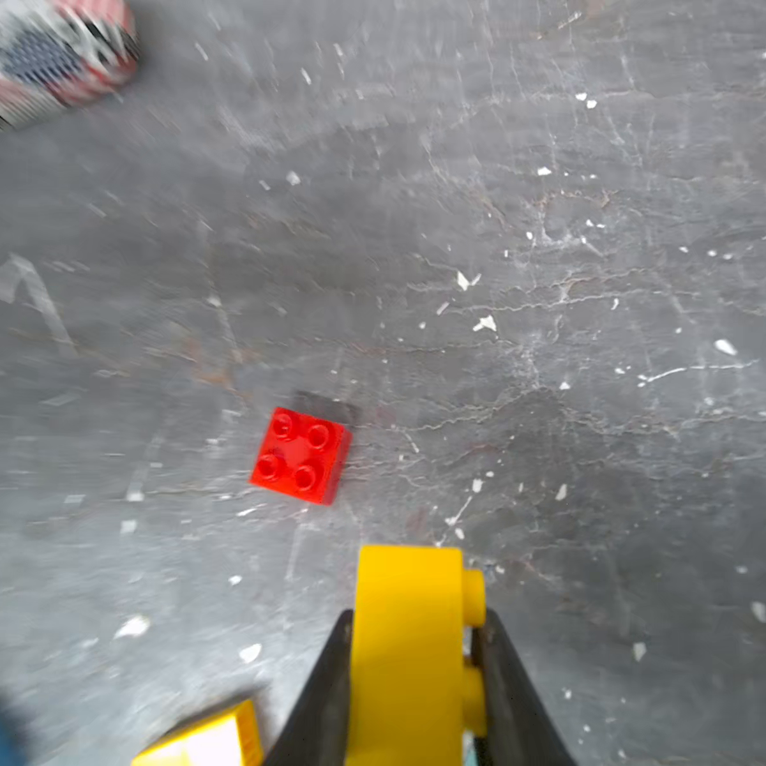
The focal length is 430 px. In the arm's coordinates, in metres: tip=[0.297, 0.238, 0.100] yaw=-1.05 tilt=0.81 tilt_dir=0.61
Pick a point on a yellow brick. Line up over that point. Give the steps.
Yellow brick: pixel (404, 663)
Spot straight below the gripper: (426, 628)
Offset right in the image ≈ -0.002 m
Offset up in the image ≈ -0.002 m
Image right, in the arm's axes = (cos(yaw), sin(yaw)) = (cos(-1.05), sin(-1.05)) = (0.498, -0.867)
Image up, in the arm's axes = (-sin(yaw), cos(yaw)) = (0.867, 0.498)
Move = offset right × image right + offset up × image up = -0.002 × (0.498, -0.867) + (-0.002) × (0.867, 0.498) = (-0.003, 0.001) m
New position = tip + move = (0.297, 0.238) + (-0.003, 0.001) = (0.294, 0.239) m
Distance to move = √((-0.003)² + 0.001²) = 0.003 m
Lined up already (within 0.02 m)? 0.003 < 0.02, so yes
